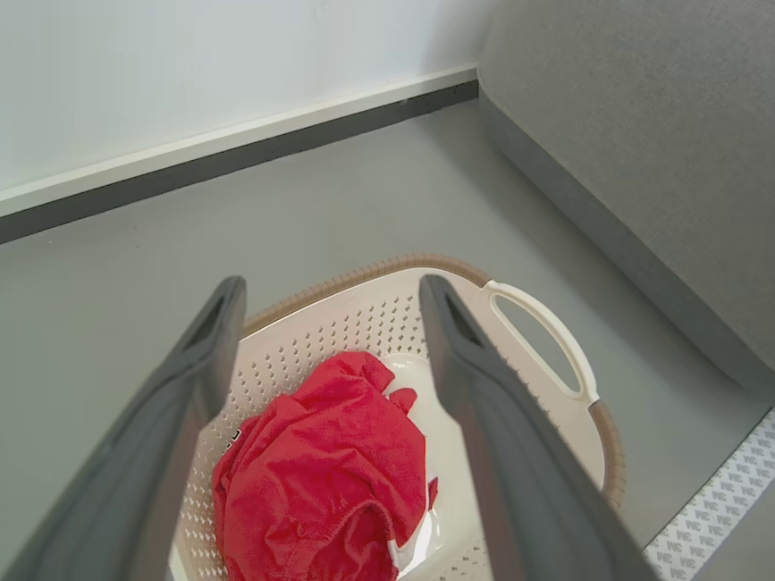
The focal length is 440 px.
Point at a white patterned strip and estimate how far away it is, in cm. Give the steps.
Position in the image: (726, 496)
Opposite edges: (708, 480), (746, 514)
Apparent size = √((746 - 708)² + (514 - 480)²) = 51 px
Actual size ≈ 4.5 cm
Depth = focal length × actual size / apparent size = 440 × 4.5 / 51 = 38.8 cm
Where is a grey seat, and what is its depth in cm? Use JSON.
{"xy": [686, 124], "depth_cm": 36.9}
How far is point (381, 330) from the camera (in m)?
0.406
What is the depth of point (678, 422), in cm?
44.0
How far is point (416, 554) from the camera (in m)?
0.352
